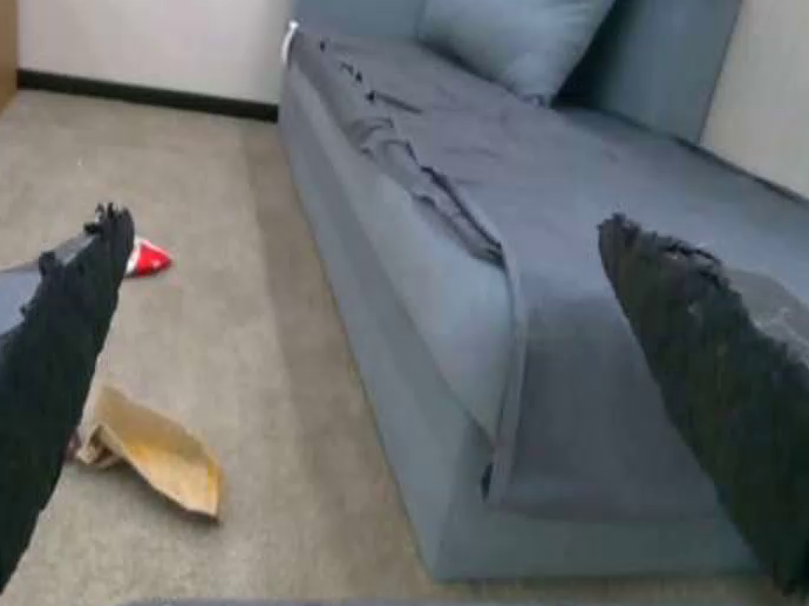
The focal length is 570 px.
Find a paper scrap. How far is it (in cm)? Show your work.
Position in the image: (156, 448)
Endpoints: (91, 420), (221, 484)
Apparent size = sqrt((221 - 91)**2 + (484 - 420)**2) = 145 px
True size ~ 16.4 cm
Distance from the camera = focal length * true size / apparent size = 570 * 16.4 / 145 = 64.5 cm
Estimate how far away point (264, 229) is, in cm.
131.8
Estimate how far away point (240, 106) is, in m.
1.942
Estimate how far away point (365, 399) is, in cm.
91.2
